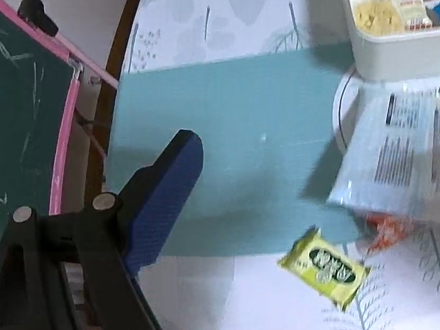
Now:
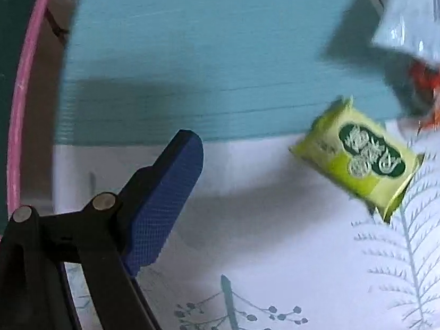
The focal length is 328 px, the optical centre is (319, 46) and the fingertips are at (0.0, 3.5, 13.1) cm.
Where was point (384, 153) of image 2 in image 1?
[340, 268]
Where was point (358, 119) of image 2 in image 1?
[323, 245]
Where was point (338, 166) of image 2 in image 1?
[308, 276]
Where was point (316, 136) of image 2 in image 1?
[294, 254]
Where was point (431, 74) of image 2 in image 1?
[376, 214]
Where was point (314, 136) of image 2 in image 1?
[293, 254]
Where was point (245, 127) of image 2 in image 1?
[243, 247]
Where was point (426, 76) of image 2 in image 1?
[372, 215]
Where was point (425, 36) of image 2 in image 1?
[366, 194]
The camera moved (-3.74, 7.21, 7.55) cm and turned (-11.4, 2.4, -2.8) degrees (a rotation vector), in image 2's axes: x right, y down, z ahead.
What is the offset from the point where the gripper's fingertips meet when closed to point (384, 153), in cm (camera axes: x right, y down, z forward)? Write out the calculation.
In image 1: (340, 268)
Lens distortion: large, but it mostly cancels out here
Without the rotation = (340, 268) rotated by (11.4, -2.4, 2.8) degrees = (317, 183)
Parallax in x = 317 − 384 = -67 px
Pixels from centre = 317 − 319 = -2 px
Depth = (focal length × move right − pixels from centre × move ahead) ÷ parallax = (328 × (-3.74) − (-2) × 7.55) ÷ (-67) = (-1226.72 − (-15.1)) ÷ (-67) = -1211.62 ÷ (-67) = 18.1 cm
Right of the camera ≈ 3.8 cm
Down from the camera ≈ 6.2 cm
Offset = (right, down, depth) − fingertips = (3.8, 6.2, 18.1) − (0.0, 3.5, 13.1) = (3.8, 2.7, 5.0) cm
Would closing now pinch that exact spot? no
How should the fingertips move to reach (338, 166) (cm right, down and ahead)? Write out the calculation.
In image 1: (308, 276)
Lens distortion: too large to triangulate
Depth by eye ≈ 17.4 cm
Right of the camera ≈ 1.0 cm
Down from the camera ≈ 6.7 cm
Offset = (right, down, depth) − fingertips = (1.0, 6.7, 17.4) − (0.0, 3.5, 13.1) = (1.0, 3.2, 4.3) cm
Would closing now pinch that exact spot? no
